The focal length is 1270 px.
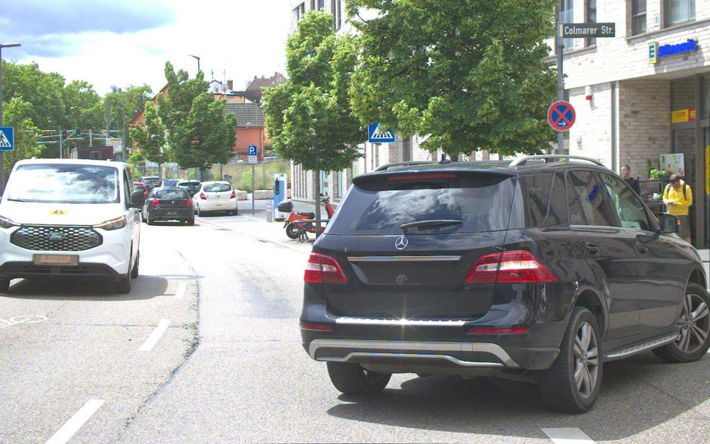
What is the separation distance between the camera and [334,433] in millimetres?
8138

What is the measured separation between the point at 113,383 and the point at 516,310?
3.80 m

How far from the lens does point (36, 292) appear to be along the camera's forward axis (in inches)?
709

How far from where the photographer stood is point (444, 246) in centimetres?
806

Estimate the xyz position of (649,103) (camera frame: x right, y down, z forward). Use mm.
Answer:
(6595, -2509, 28160)

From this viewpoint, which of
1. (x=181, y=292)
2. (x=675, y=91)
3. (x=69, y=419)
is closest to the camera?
(x=69, y=419)

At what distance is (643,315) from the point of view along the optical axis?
9.69 metres

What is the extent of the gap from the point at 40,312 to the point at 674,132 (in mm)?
17127

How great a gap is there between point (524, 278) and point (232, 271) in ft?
52.2

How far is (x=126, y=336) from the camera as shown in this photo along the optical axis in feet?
43.7

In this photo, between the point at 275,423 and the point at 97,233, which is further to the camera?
the point at 97,233

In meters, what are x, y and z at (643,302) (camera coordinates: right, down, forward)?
(2.22, 0.64, 9.66)

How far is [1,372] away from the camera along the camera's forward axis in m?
10.5

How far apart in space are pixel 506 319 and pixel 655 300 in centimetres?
250

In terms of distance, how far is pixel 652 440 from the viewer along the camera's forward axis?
7.88 metres

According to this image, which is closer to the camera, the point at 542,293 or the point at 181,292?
the point at 542,293

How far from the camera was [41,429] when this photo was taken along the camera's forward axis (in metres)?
8.14

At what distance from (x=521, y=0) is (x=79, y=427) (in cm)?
1140

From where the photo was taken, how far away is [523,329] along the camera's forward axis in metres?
7.79

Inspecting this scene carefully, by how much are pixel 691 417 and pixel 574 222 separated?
157 cm

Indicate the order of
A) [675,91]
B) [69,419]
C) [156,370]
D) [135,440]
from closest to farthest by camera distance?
[135,440] < [69,419] < [156,370] < [675,91]

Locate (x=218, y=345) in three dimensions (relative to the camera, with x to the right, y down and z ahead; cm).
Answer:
(-138, 131, 1309)

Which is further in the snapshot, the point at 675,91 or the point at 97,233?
the point at 675,91
